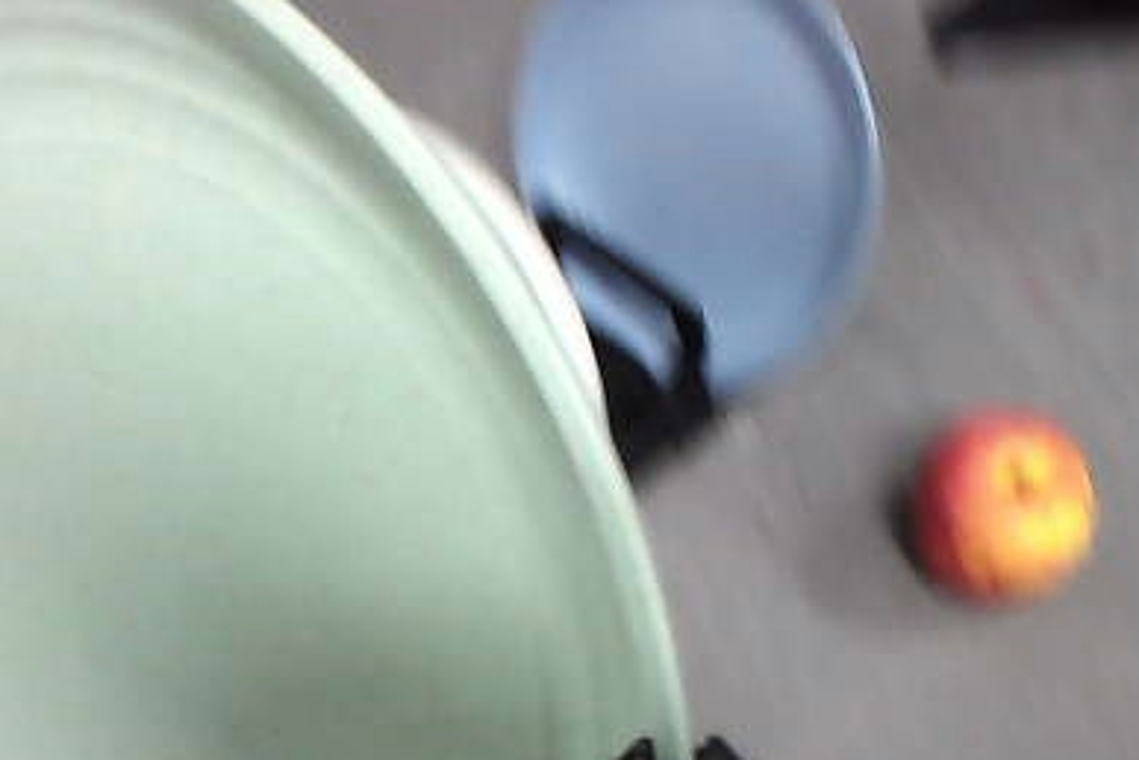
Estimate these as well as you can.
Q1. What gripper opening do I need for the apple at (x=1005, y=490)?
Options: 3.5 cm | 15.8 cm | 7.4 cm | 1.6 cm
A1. 7.4 cm

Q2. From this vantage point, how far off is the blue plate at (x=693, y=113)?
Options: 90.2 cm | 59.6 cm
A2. 59.6 cm

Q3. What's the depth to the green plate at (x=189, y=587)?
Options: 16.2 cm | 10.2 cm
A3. 16.2 cm

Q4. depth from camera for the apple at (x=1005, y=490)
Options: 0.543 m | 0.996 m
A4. 0.543 m

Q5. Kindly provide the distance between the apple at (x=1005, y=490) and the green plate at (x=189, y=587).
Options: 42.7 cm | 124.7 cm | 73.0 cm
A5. 42.7 cm

